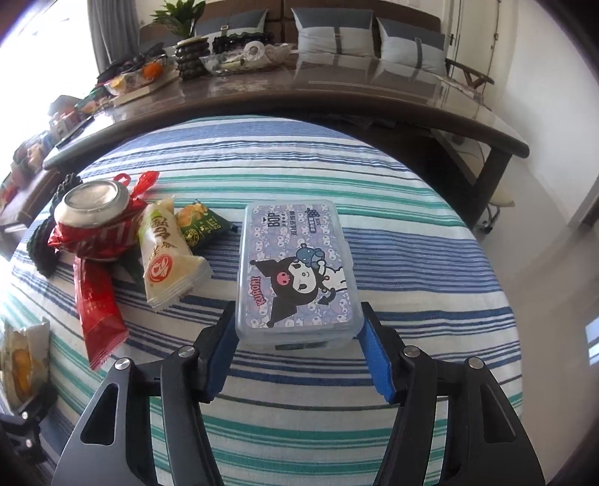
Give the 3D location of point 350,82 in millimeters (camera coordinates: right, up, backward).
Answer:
(94, 288, -322)

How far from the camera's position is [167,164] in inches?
8.75

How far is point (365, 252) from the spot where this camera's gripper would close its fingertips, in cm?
5.8

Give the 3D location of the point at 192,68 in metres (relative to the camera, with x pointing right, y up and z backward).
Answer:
(-0.270, 0.460, -0.414)

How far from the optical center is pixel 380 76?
0.388 m

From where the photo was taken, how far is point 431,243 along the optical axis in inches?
6.04

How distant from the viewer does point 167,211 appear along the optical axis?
0.127 m

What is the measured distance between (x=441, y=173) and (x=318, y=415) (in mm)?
729

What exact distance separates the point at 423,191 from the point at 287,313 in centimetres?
17.5

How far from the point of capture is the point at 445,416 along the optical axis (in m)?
0.082

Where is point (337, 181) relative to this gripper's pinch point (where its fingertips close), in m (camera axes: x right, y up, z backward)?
(0.034, 0.094, -0.065)

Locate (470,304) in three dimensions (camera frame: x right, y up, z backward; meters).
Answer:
(0.119, -0.039, -0.122)

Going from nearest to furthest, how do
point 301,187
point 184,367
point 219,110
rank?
point 184,367
point 301,187
point 219,110

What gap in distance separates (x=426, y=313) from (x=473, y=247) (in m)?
0.084

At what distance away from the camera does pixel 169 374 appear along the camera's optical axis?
0.058m

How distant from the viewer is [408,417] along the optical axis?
1.73 inches

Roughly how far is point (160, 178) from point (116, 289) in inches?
5.16

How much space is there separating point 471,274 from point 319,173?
0.154 meters

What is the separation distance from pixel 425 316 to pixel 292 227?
95 millimetres

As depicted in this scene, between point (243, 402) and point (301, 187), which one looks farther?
point (301, 187)

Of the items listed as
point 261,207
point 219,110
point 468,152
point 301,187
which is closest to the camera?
point 261,207

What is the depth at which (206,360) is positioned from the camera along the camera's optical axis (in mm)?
68

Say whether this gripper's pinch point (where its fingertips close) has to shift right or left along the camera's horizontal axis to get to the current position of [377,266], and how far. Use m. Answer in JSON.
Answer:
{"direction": "right", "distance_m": 0.050}

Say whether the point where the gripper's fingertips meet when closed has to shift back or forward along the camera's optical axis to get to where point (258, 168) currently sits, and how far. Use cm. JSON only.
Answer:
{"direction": "forward", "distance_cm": 7.7}

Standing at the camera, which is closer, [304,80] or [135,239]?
[135,239]

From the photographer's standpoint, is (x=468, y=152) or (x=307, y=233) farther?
(x=468, y=152)

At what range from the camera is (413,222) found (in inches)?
6.52
